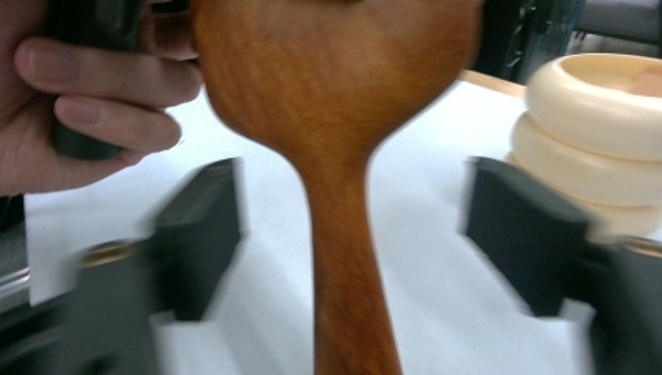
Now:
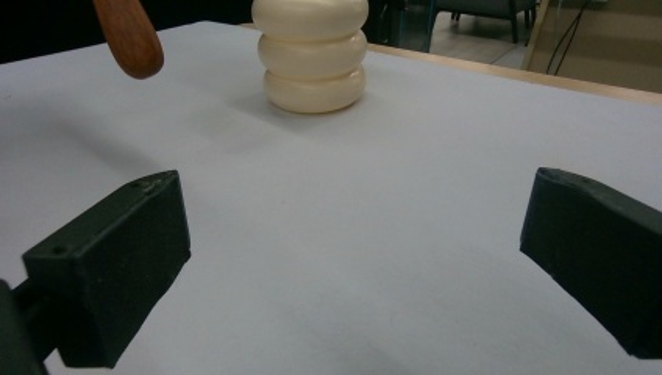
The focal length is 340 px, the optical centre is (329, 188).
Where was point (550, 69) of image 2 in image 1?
out of view
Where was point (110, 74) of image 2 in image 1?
hidden
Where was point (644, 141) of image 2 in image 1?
out of view
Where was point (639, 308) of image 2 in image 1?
on the gripper
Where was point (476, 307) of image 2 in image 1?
out of view
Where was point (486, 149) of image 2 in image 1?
out of view
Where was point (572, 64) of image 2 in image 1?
out of view
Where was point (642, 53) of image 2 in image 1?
out of view
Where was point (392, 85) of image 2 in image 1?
out of view
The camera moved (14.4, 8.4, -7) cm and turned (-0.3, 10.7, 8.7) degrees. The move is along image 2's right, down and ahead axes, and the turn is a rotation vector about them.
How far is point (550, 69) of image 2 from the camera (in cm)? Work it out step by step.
In image 1: out of view, so can't triangulate
Estimated depth ≈ 131.1 cm
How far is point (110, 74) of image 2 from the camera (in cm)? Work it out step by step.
In image 1: hidden, so can't triangulate
Estimated depth ≈ 44.1 cm
